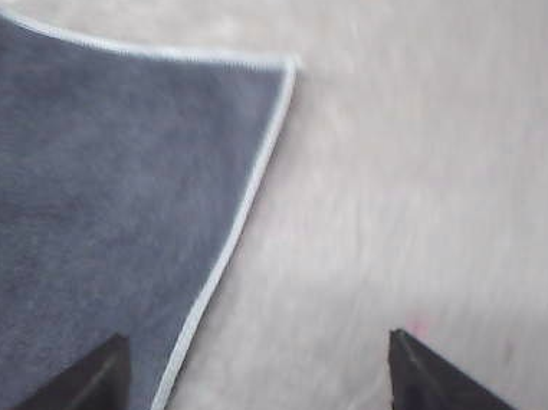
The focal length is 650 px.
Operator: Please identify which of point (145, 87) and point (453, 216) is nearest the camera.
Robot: Point (453, 216)
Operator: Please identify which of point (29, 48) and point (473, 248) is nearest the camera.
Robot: Point (473, 248)
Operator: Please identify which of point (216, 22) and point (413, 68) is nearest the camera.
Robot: Point (413, 68)
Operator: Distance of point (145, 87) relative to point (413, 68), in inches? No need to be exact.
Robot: 6 inches
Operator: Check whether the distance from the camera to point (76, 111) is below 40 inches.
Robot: Yes
